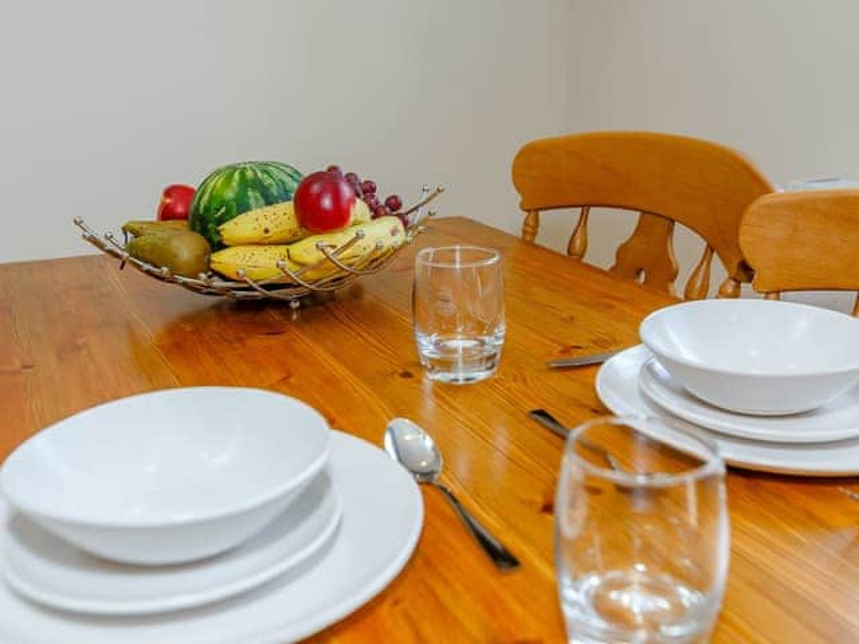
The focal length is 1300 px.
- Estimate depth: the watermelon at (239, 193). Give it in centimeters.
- 126 cm
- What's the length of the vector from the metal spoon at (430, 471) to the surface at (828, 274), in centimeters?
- 54 cm
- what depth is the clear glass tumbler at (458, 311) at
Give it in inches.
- 43 in
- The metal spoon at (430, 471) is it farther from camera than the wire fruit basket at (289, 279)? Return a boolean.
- False
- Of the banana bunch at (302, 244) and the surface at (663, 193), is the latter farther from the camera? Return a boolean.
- True
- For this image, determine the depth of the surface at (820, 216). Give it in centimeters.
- 127 cm
